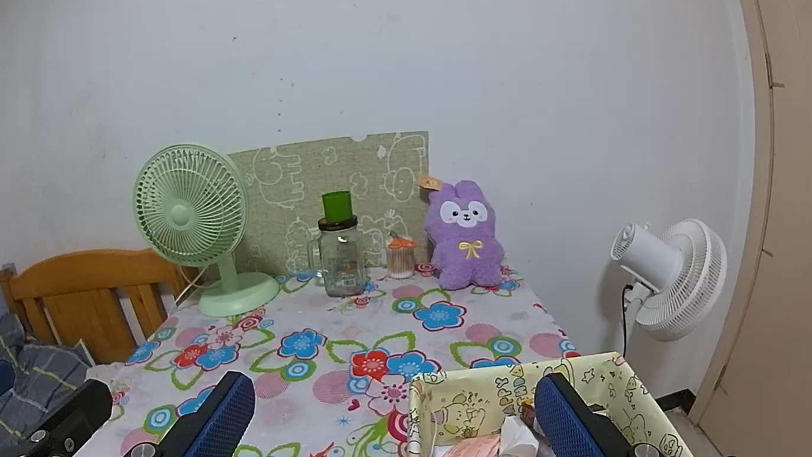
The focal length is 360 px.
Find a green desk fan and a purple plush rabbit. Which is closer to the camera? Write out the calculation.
Green desk fan: pixel (189, 200), depth ≈ 49.7 cm
Purple plush rabbit: pixel (460, 221), depth ≈ 65.4 cm
Compare the depths: 49.7 < 65.4
Answer: green desk fan
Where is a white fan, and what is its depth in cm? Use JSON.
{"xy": [678, 269], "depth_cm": 59.6}
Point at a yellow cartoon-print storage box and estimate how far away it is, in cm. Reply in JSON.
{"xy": [453, 407], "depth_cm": 29.6}
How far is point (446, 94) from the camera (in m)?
0.661
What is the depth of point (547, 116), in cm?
67.7
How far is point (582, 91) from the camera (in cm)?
65.0
